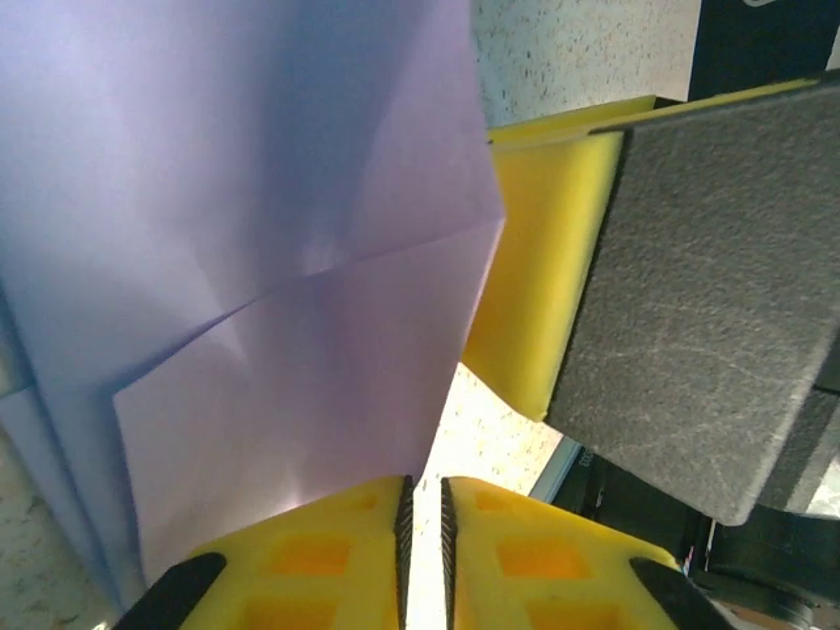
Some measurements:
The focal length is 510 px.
Prompt: Depth estimate for the paper seen at (205, 154), please. Measure in meters. Round it.
Response: The paper seen at (205, 154) is at a depth of 0.07 m.

Prompt: Is the paper seen at (205, 154) on the left or right of the gripper as seen in the photo?
Response: The lateral correction needed for the paper seen at (205, 154) is to the left.

